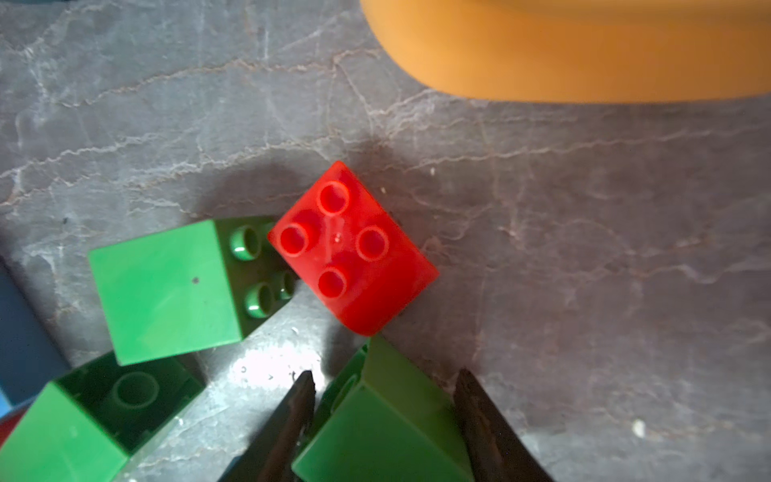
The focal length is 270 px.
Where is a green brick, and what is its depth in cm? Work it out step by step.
Pixel: (191, 285)
Opposite edges: (181, 227), (212, 347)
Apparent size = √((212 - 181)² + (347 - 227)²) = 124 px
True size ≈ 3.2 cm
Depth = focal length × true size / apparent size = 270 × 3.2 / 124 = 7.0 cm
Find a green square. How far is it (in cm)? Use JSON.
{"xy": [100, 415], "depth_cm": 8.4}
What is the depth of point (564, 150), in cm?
9.1
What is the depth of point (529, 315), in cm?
9.7
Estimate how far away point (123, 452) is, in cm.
8.0
